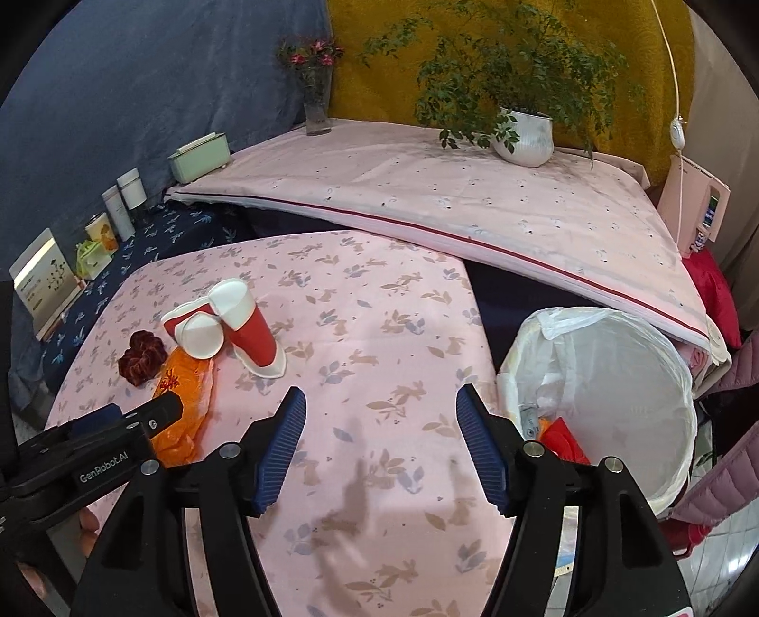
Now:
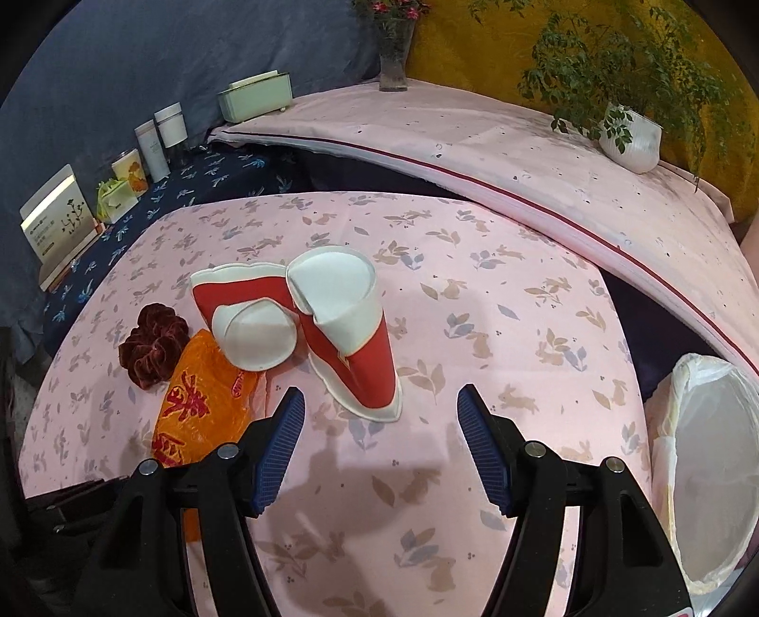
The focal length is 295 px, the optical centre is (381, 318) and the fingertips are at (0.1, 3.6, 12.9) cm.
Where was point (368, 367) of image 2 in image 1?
[252, 340]
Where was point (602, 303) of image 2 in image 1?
[453, 284]
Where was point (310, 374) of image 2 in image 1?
[235, 358]
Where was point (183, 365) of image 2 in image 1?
[165, 367]
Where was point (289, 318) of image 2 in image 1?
[216, 321]
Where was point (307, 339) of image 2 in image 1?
[226, 333]
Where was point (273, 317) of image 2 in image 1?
[206, 322]
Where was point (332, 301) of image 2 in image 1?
[224, 305]
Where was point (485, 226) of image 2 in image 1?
[361, 246]
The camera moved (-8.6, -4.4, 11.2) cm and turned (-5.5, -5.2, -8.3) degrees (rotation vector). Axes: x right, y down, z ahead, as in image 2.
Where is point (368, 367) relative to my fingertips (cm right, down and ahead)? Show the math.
In image 1: (252, 340)
Lens distortion: too large to triangulate
Depth by eye ≈ 13.6 cm
Right of the camera = (x − centre x) × depth ÷ focal length = (368 − 381) × 13.6 ÷ 295 = -0.6 cm
Down from the camera = (y − centre y) × depth ÷ focal length = (367 − 318) × 13.6 ÷ 295 = 2.3 cm
From the fingertips = (right, down, depth) − fingertips = (-0.6, 2.3, 13.6) − (0.1, 3.6, 12.9) = (-0.7, -1.3, 0.7) cm
Between the fingers? maybe
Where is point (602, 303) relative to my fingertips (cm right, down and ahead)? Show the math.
In image 1: (453, 284)
Lens distortion: too large to triangulate
Depth by eye ≈ 22.3 cm
Right of the camera ≈ 21.2 cm
Down from the camera ≈ -1.5 cm
From the fingertips = (right, down, depth) − fingertips = (21.2, -1.5, 22.3) − (0.1, 3.6, 12.9) = (21.1, -5.1, 9.4) cm
Between the fingers? no
